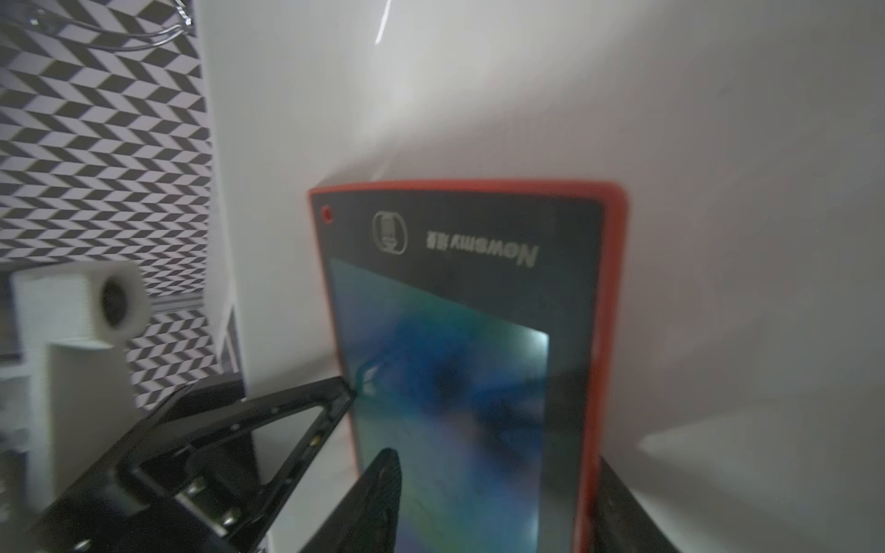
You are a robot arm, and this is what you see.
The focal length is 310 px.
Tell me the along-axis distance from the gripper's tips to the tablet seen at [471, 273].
approximately 0.012 meters
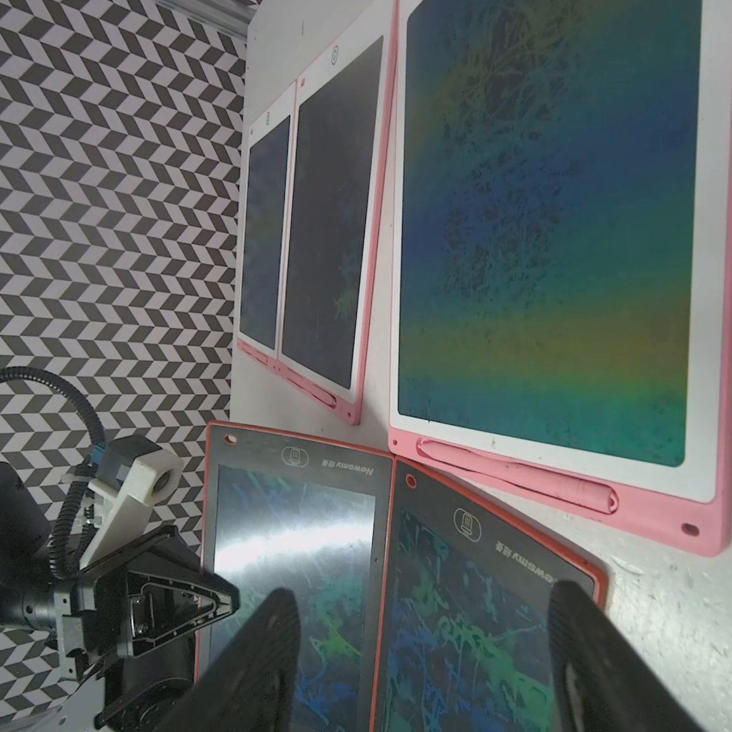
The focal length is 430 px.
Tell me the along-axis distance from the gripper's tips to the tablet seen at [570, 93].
approximately 0.142 meters
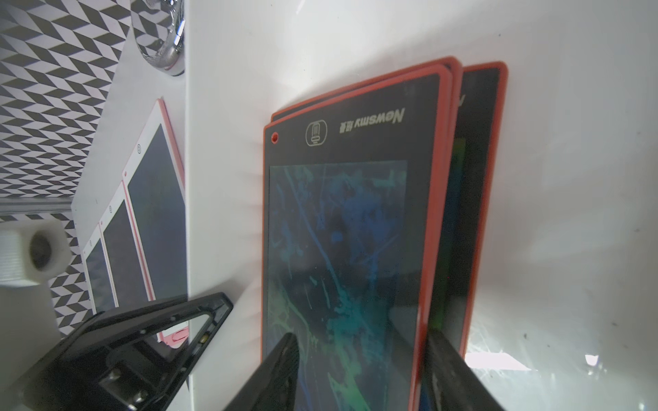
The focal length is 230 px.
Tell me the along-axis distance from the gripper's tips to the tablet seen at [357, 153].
approximately 0.043 meters
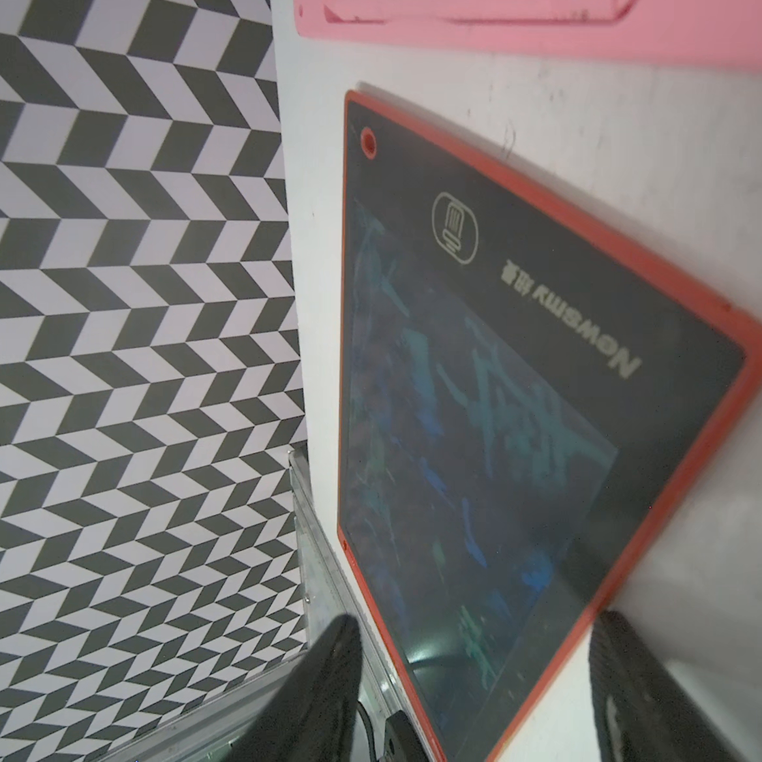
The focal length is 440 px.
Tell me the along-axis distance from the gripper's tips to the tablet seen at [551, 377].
approximately 0.018 meters
